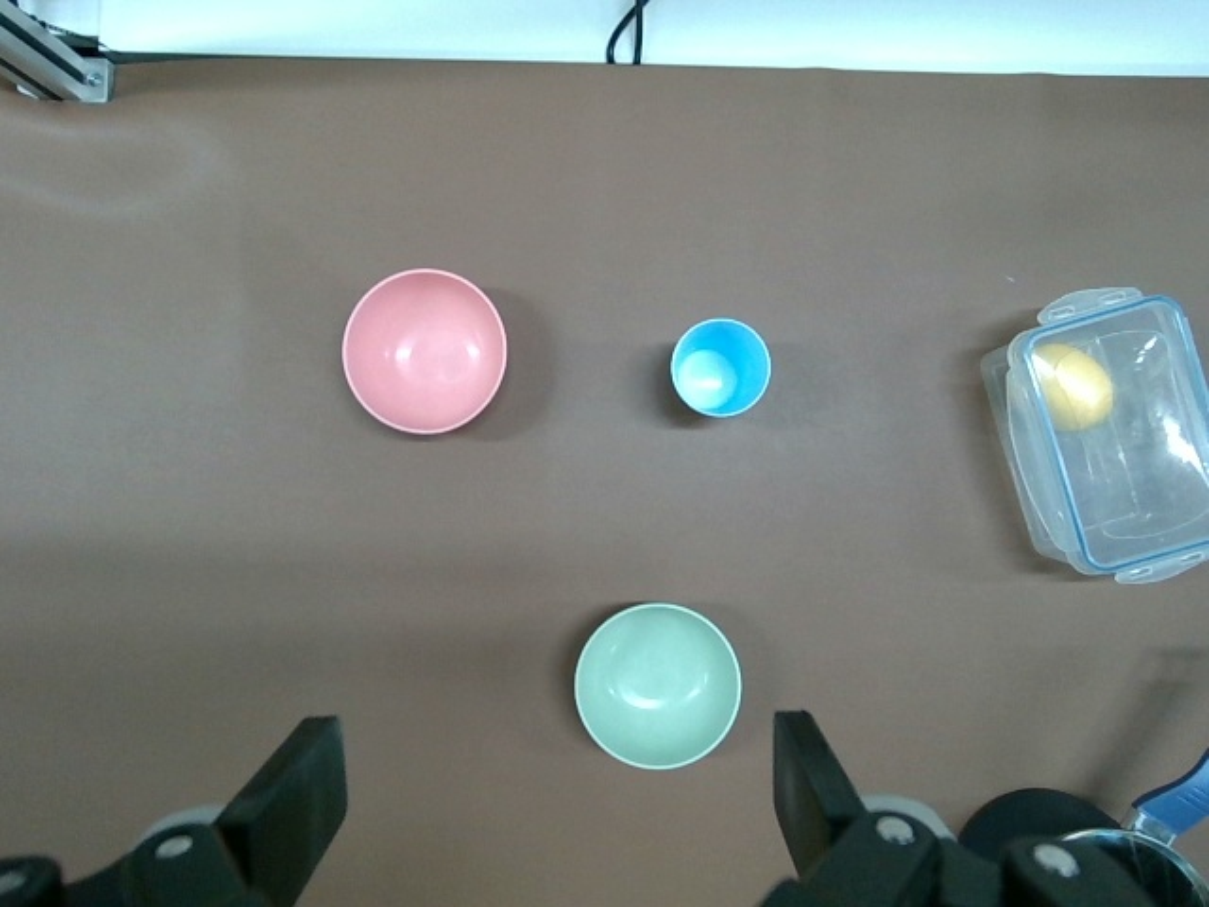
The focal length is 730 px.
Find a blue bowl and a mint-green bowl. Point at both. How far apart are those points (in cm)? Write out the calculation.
Blue bowl: pixel (720, 358), depth: about 62.4 cm
Mint-green bowl: pixel (656, 671), depth: about 63.0 cm
Difference in the image plane: about 27.5 cm
Depth difference = 63.0 - 62.4 = 0.6 cm
Straight-line distance = sqrt(difference in the image plane^2 + depth difference^2) = sqrt(27.5^2 + 0.6^2) = 27.5 cm
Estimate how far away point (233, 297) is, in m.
0.644
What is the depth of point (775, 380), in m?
0.638
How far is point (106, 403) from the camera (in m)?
0.644
